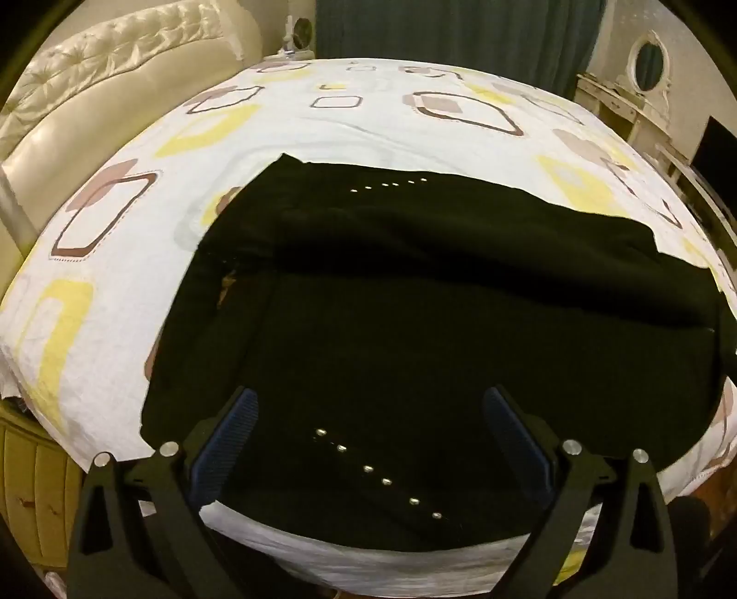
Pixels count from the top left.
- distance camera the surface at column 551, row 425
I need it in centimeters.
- 14.6 centimeters
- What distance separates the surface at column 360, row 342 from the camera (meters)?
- 0.179 meters
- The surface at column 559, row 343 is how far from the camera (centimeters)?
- 17.9 centimeters
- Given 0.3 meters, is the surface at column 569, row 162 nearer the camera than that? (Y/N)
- N
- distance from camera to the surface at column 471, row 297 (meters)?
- 0.199 meters
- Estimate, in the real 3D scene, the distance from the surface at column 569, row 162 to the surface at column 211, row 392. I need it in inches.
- 25.2 inches
